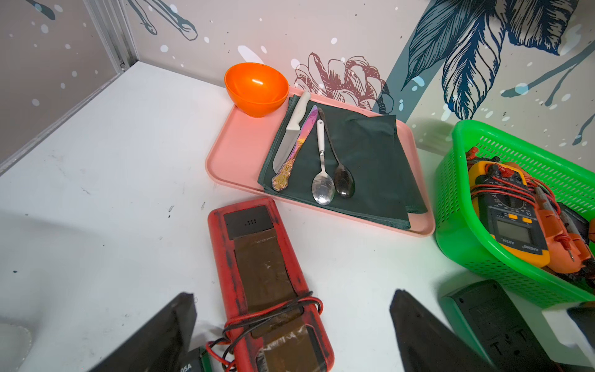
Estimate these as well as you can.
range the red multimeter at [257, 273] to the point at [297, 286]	4.4 cm.
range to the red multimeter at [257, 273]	22.0 cm.
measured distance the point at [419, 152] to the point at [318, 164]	25.2 cm.
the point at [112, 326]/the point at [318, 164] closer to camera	The point at [112, 326].
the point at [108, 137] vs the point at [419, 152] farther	The point at [419, 152].
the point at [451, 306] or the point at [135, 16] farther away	The point at [135, 16].
